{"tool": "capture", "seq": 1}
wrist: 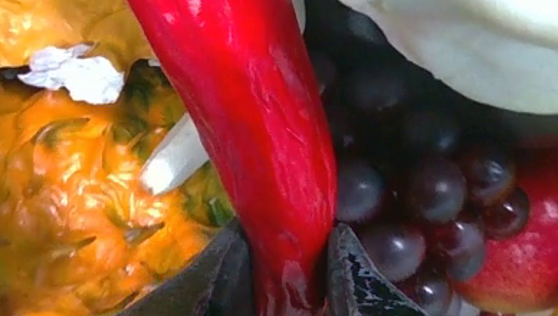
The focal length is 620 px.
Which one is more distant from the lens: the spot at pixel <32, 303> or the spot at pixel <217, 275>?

the spot at pixel <32, 303>

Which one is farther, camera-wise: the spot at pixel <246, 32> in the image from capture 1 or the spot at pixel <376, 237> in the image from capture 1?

the spot at pixel <376, 237> in the image from capture 1

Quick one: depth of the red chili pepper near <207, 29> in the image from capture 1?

roughly 4.0 inches

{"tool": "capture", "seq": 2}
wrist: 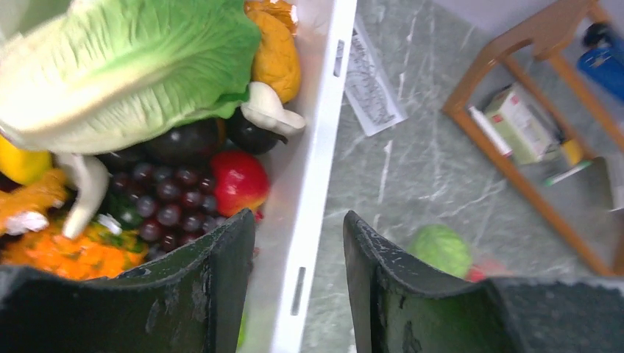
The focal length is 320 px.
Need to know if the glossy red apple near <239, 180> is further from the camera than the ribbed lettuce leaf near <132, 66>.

yes

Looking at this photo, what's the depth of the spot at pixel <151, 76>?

roughly 7.4 inches

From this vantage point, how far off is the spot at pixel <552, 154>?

roughly 21.5 inches

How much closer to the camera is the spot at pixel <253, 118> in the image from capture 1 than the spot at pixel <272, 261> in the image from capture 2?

7.1 inches

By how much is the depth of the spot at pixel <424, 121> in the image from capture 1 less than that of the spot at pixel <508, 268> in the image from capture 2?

13.3 inches

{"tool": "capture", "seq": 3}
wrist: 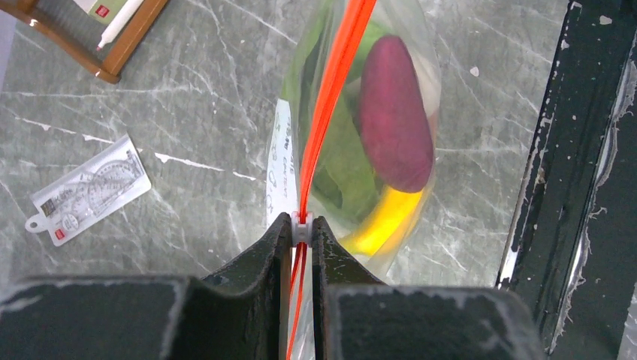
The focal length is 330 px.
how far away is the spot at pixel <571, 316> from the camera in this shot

roughly 12.6 inches

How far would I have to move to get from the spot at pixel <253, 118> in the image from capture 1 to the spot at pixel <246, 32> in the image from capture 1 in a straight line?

roughly 0.6 inches

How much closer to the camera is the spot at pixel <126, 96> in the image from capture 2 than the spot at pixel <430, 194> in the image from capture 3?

6.7 inches

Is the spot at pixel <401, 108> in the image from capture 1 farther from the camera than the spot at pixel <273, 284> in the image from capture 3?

yes

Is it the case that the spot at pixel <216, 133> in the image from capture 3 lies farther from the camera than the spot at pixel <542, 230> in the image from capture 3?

yes

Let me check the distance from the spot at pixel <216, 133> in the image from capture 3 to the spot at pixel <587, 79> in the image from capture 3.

roughly 16.2 inches

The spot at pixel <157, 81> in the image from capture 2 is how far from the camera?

roughly 7.7 inches

